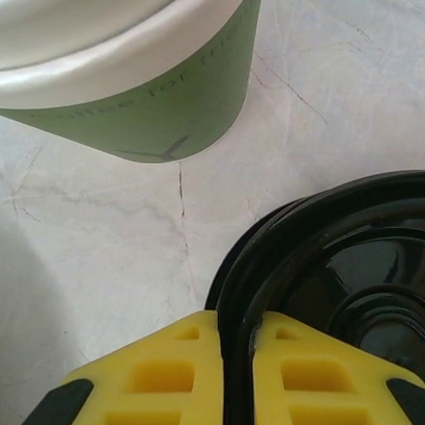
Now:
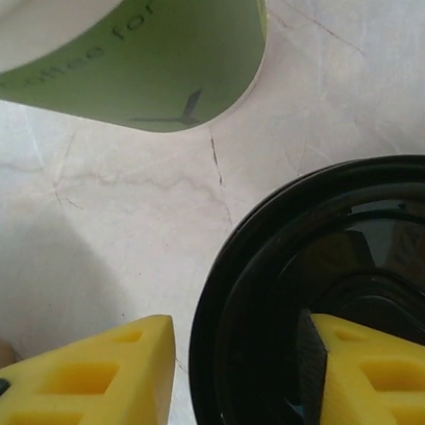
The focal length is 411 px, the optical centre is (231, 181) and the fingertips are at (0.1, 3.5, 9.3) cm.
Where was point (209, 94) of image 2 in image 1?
[193, 139]
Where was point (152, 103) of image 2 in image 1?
[146, 142]
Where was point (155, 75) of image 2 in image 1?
[161, 122]
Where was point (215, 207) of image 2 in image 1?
[174, 238]
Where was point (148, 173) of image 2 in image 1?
[113, 196]
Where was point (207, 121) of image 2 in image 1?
[181, 158]
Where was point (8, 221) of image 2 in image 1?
out of view
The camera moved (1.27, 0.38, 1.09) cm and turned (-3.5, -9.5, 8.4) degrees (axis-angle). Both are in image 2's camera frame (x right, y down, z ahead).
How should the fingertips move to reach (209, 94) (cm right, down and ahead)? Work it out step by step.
In image 1: (193, 139)
Lens distortion: small
Without the rotation = (193, 139) rotated by (3.5, 9.5, -8.4) degrees = (253, 115)
Parallax in x = 253 - 209 = 44 px
Pixels from centre = 253 - 231 = 22 px
Depth = (focal length * move right - pixels from centre * move ahead) / parallax = (411 * 1.27 - 22 * 1.09) / 44 = (521.97 - 23.98) / 44 = 497.99 / 44 = 11.3 cm
Right of the camera = (x - centre x) * depth / focal length = (209 - 231) * 11.3 / 411 = -0.6 cm
Down from the camera = (y - centre y) * depth / focal length = (94 - 181) * 11.3 / 411 = -2.4 cm
From the fingertips = (right, down, depth) - fingertips = (-0.6, -2.4, 11.3) - (0.1, 3.5, 9.3) = (-0.7, -5.9, 2.0) cm
Between the fingers? no
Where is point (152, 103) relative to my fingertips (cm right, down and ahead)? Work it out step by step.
In image 1: (146, 142)
Lens distortion: small
Without the rotation = (146, 142) rotated by (3.5, 9.5, -8.4) degrees = (208, 125)
Parallax in x = 208 - 152 = 56 px
Pixels from centre = 208 - 231 = -23 px
Depth = (focal length * move right - pixels from centre * move ahead) / parallax = (411 * 1.27 - (-23) * 1.09) / 56 = (521.97 - (-25.07)) / 56 = 547.04 / 56 = 9.8 cm
Right of the camera = (x - centre x) * depth / focal length = (152 - 231) * 9.8 / 411 = -1.9 cm
Down from the camera = (y - centre y) * depth / focal length = (103 - 181) * 9.8 / 411 = -1.9 cm
From the fingertips = (right, down, depth) - fingertips = (-1.9, -1.9, 9.8) - (0.1, 3.5, 9.3) = (-2.0, -5.4, 0.5) cm
Between the fingers? no
